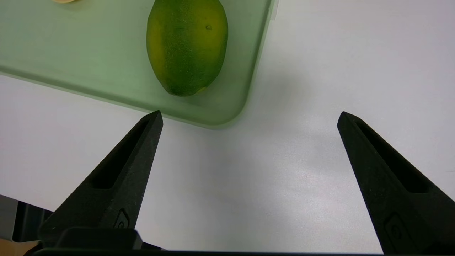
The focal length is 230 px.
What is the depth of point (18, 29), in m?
0.239
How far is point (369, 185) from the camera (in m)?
0.090
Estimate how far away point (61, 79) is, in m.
0.240
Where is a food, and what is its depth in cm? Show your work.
Position in the image: (187, 24)
Opposite edges: (146, 48), (225, 48)
Apparent size = 225 - 146 = 79 px
Actual size: about 5.8 cm
Distance = focal length * actual size / apparent size = 230 * 5.8 / 79 = 16.9 cm
